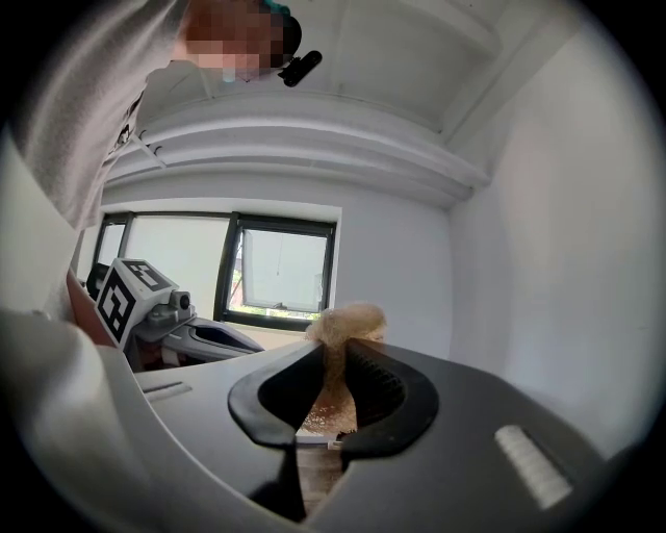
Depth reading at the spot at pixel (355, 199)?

Approximately 1167 millimetres.

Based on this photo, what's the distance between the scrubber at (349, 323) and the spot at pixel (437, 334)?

Approximately 1415 millimetres.

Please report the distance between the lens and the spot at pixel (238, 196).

Approximately 1025 millimetres.

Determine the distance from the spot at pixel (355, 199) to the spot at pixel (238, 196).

Approximately 891 millimetres.

